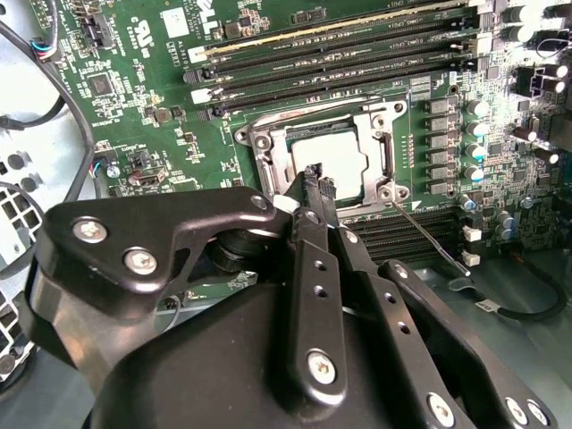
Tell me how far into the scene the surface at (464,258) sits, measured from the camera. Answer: Somewhere near 23.7 cm.
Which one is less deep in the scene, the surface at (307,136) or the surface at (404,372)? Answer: The surface at (404,372).
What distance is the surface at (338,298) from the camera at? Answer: Somewhere near 8.5 cm.
